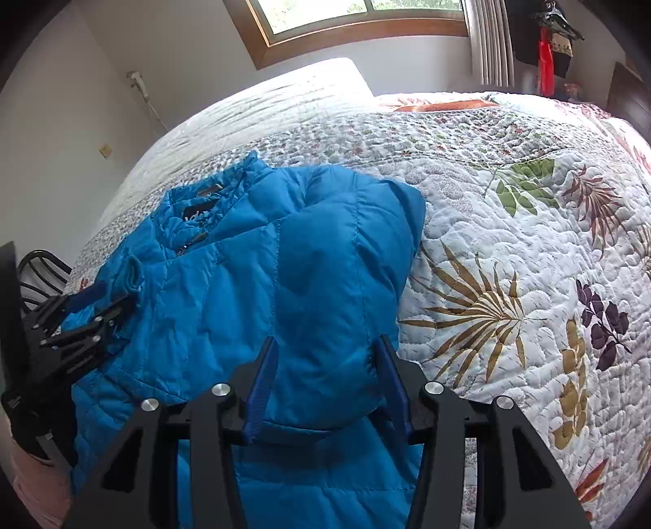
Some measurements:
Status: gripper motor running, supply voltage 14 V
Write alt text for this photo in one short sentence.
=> Black robot grippers near a puffy blue garment on a bed with a leaf-patterned quilt.
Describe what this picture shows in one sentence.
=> A bright blue quilted garment lies bunched up on a bed with a leaf-print cover, with black gripper jaws in front of it and a wood-framed window behind.
At what distance from the camera does the surface at (280, 349) appear? Give it in mm.
=> About 136 millimeters
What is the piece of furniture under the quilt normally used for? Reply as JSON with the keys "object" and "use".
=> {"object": "bed", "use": "sleeping or resting on"}
which of the surface at (140, 178) and the surface at (196, 110) does the camera see from farther away
=> The surface at (196, 110)
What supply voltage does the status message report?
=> The reported supply voltage is 14 V.
Say which is more distant from the camera: the surface at (432, 96) or the white floral quilt at (508, 244).
=> The surface at (432, 96)
Could you estimate how far the surface at (136, 292) is from the camera? Give it in mm.
=> About 178 millimeters
